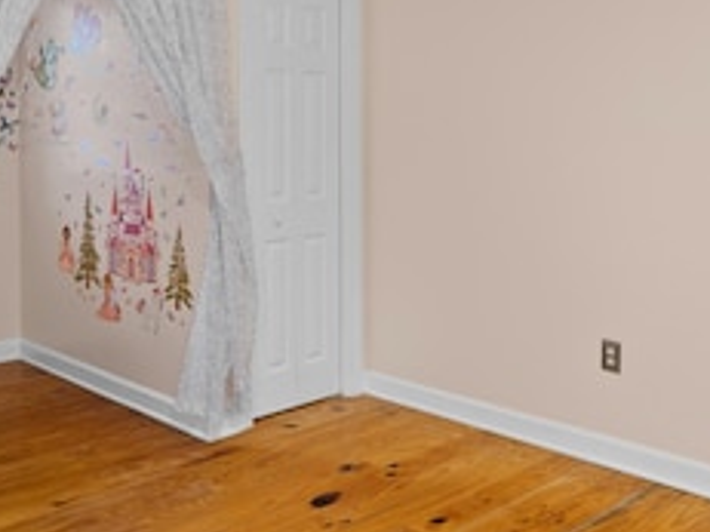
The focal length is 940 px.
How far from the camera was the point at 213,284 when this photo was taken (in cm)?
388

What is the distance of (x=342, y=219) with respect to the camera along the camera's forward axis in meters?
4.43

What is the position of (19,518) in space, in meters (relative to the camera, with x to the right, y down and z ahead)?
(-1.13, 0.83, 3.20)

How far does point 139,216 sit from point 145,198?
10 centimetres

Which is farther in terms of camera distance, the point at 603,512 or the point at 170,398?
the point at 170,398

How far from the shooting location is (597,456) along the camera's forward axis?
3813 millimetres

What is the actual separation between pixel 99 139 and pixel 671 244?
2.59 metres

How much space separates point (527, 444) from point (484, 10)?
1.78 meters

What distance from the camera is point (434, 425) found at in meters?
4.21

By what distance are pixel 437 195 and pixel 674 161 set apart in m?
1.08

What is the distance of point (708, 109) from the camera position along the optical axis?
335 cm

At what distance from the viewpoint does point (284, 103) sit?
413 cm

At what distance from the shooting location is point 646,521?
3.33 metres

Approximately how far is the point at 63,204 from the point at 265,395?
1.51 m

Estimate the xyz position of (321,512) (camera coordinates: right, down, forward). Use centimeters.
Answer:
(-13, 81, 333)

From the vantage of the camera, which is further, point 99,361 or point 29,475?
point 99,361

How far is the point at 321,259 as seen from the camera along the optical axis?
4420mm

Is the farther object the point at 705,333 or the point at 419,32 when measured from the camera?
the point at 419,32

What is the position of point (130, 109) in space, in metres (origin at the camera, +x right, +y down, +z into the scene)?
(-1.03, -0.72, 4.18)

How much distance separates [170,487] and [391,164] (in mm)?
1744

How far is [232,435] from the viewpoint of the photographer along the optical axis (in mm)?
4006
